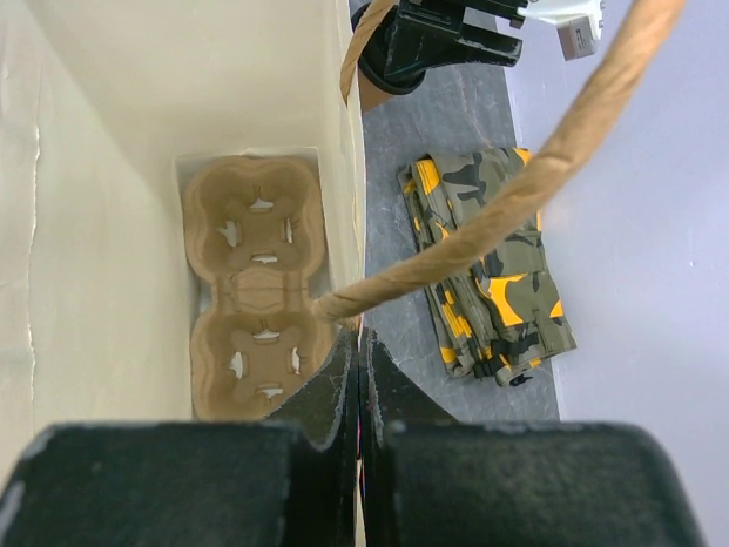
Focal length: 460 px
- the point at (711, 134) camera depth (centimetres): 53.4
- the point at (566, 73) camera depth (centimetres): 67.0
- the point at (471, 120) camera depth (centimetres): 65.8
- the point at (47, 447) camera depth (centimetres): 3.3
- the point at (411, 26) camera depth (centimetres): 34.5
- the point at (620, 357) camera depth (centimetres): 61.4
